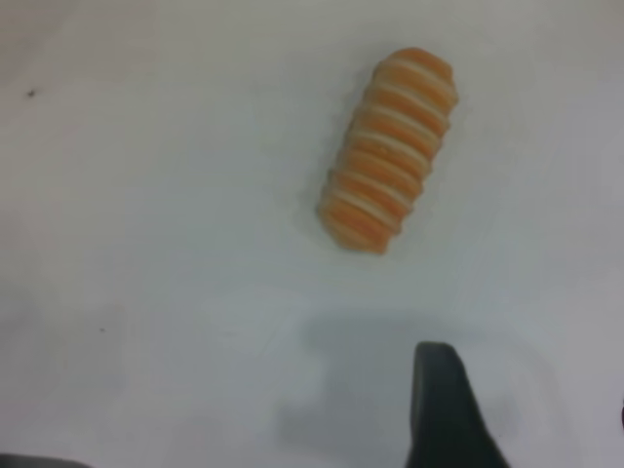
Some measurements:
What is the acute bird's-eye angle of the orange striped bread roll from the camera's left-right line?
67 degrees
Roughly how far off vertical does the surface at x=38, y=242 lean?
90 degrees
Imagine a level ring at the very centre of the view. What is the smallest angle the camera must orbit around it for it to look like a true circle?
10 degrees
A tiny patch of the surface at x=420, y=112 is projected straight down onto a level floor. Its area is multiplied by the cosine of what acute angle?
10 degrees
